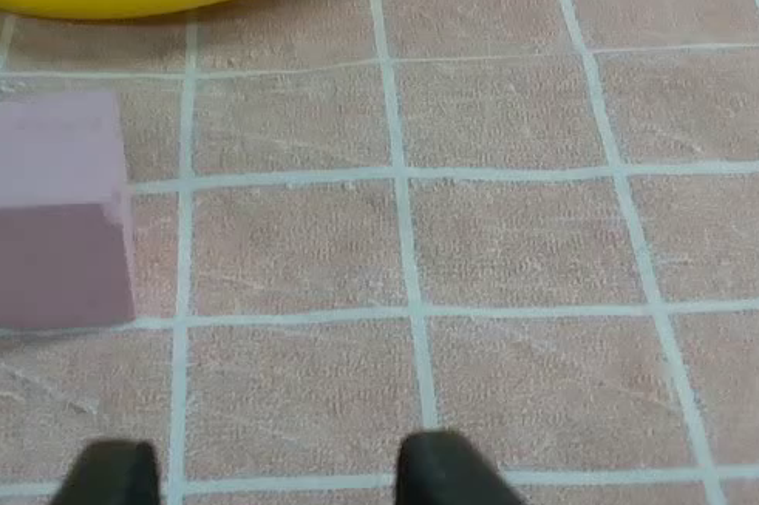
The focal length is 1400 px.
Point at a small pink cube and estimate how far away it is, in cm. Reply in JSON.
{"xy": [37, 179], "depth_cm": 26.9}
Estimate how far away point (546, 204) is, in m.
0.30
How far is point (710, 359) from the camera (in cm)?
26.8
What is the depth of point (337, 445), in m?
0.26
